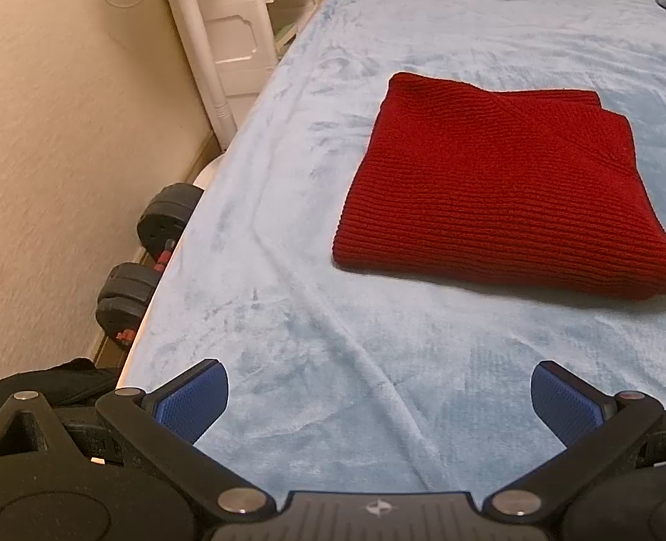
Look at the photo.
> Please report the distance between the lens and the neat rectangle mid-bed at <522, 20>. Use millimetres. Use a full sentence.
From the viewpoint of this photo, the neat rectangle mid-bed at <522, 20> is 760mm away.
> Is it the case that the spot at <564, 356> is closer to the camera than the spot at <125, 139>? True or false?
True.
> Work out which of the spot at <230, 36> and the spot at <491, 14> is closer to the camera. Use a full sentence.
Checking the spot at <230, 36> against the spot at <491, 14>, the one with less depth is the spot at <491, 14>.
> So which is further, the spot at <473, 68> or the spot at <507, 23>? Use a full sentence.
Between the spot at <473, 68> and the spot at <507, 23>, the greater distance from the camera belongs to the spot at <507, 23>.
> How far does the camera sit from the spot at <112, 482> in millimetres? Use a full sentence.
The spot at <112, 482> lies at roughly 63mm from the camera.
